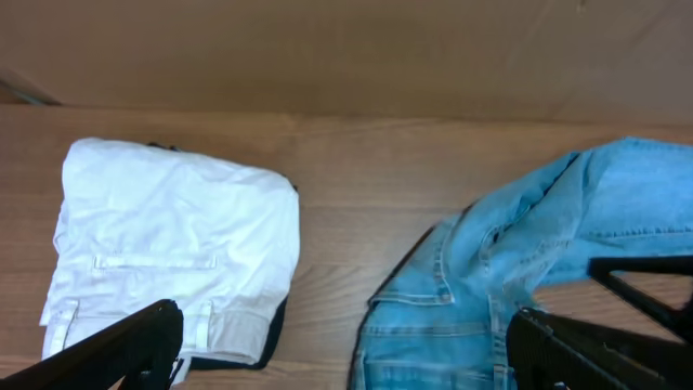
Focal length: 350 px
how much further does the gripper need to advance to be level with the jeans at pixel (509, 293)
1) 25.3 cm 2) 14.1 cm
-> 1)
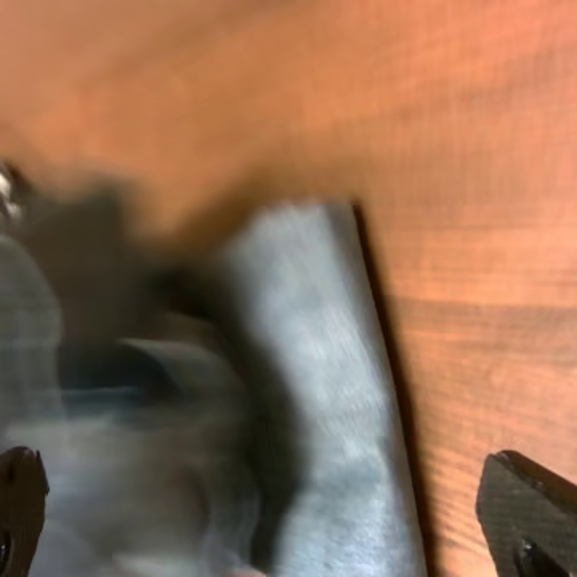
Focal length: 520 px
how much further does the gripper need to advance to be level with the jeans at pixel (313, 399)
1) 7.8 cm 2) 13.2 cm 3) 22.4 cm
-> 2)
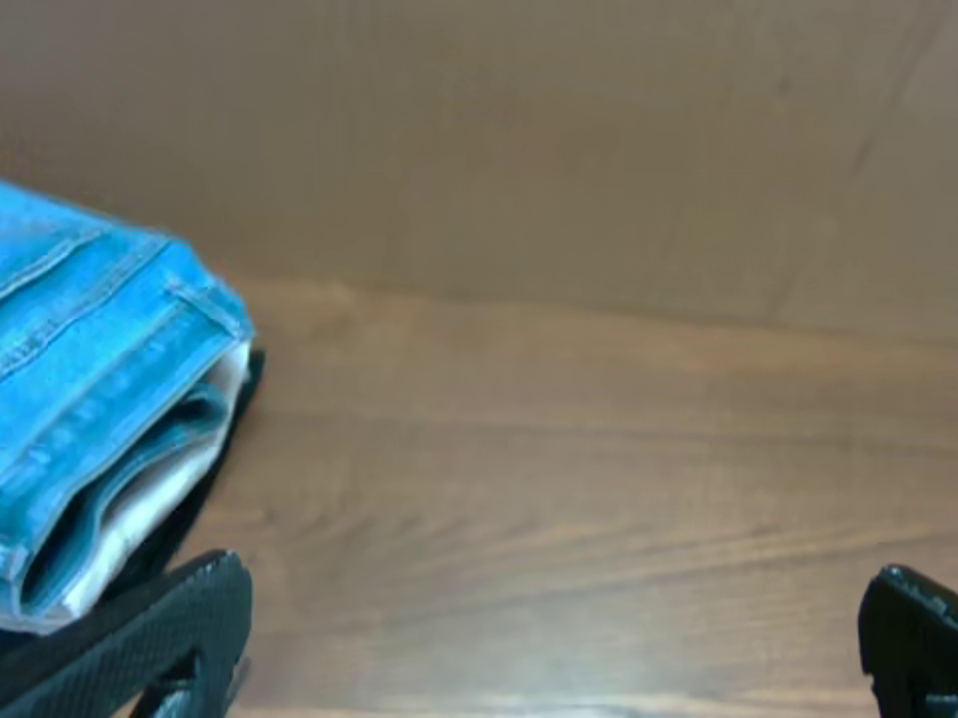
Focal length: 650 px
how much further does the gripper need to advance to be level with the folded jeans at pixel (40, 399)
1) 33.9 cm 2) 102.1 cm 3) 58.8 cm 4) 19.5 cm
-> 4)
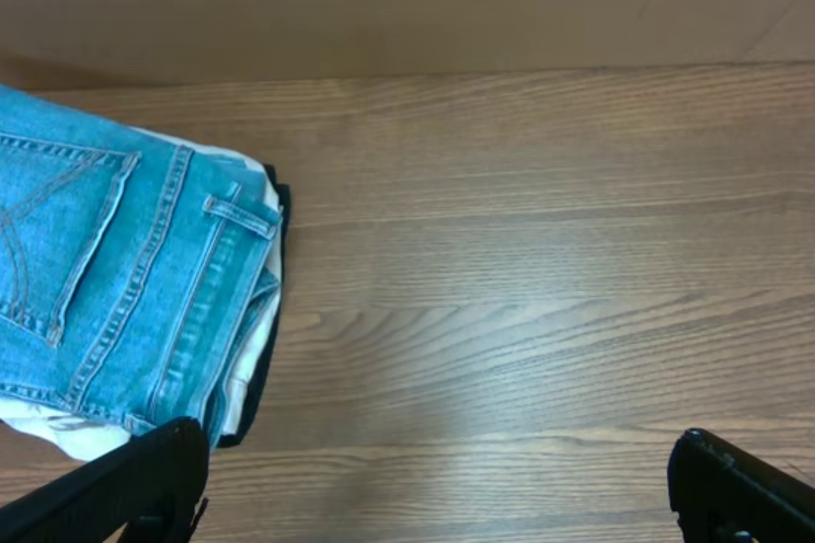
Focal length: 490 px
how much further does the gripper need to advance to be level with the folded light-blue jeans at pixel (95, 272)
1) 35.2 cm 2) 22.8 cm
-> 2)
